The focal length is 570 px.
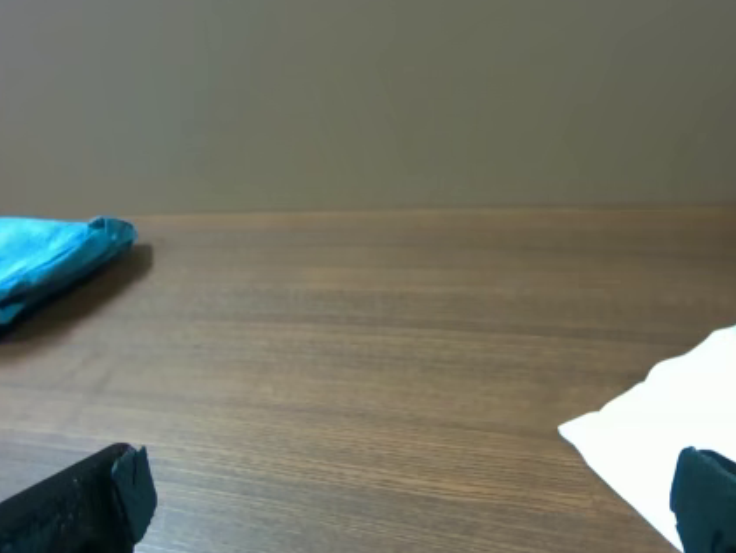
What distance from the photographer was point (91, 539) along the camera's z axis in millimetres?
84

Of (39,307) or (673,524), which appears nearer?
(673,524)

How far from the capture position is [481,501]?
298mm

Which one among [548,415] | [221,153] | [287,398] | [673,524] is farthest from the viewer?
[221,153]

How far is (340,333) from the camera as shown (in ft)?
1.50

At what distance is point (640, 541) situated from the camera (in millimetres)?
261

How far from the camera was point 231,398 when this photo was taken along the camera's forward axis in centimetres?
41.1

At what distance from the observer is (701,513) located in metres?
0.08

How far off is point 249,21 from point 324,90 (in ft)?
0.33

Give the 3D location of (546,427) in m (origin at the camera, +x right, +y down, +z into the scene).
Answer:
(0.107, 0.090, 0.332)

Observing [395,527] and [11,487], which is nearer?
[395,527]

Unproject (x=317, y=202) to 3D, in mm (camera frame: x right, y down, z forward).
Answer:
(-59, -89, 681)

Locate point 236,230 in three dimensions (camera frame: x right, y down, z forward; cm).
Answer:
(-15.2, -5.5, 67.8)

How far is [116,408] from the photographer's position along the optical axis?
0.42 metres

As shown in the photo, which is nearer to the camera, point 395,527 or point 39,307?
point 395,527

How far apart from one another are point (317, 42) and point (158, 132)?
24.3 centimetres

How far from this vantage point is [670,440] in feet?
0.97

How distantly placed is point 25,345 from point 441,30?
1.561 feet

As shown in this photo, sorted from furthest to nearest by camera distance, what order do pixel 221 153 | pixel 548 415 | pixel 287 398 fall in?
pixel 221 153 → pixel 287 398 → pixel 548 415

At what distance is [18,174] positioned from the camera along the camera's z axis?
809 millimetres

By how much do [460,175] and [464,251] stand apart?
0.10 m

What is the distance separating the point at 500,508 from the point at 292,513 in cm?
11.2

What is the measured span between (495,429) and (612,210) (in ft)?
1.05
